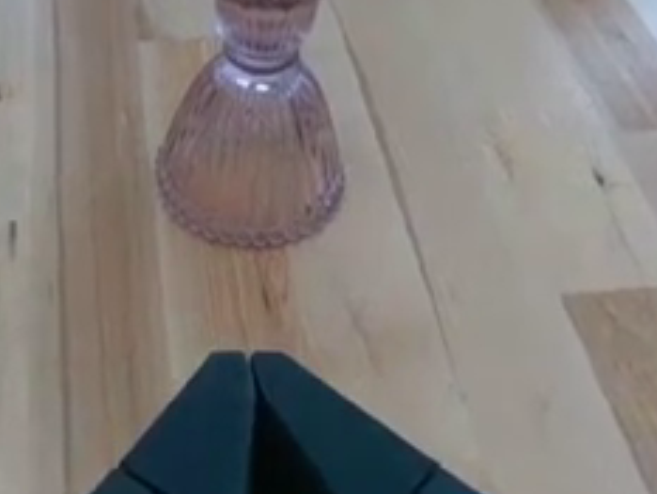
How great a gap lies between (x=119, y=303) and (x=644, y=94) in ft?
0.787

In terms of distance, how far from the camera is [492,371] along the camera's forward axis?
0.306 metres

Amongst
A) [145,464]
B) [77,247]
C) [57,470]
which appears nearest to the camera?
[145,464]

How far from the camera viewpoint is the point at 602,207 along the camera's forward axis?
0.360 meters

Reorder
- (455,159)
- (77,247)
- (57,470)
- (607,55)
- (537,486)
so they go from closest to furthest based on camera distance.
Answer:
(57,470) → (537,486) → (77,247) → (455,159) → (607,55)

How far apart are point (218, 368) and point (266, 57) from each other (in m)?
0.204

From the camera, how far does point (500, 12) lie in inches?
17.12

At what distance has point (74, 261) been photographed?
31.1 cm

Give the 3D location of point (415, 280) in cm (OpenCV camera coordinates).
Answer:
(2.9, 1.2, 32.6)

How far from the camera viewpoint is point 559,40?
0.425 m

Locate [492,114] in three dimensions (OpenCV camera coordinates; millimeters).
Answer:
(64, -54, 388)

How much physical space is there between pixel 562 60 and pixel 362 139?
10.5cm

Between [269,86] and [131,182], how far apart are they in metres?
0.072

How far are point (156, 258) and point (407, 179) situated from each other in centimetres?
10.3

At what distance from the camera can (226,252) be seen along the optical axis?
323 mm

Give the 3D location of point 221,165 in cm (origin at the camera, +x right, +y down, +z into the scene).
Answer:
(-3.8, -2.8, 31.4)

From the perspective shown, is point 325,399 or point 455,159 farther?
point 455,159

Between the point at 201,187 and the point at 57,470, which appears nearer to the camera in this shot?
the point at 57,470

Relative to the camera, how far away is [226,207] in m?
0.318

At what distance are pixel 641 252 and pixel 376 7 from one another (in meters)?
0.163

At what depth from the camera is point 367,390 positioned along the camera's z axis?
0.294 m

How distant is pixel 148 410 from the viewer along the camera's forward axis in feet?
0.911
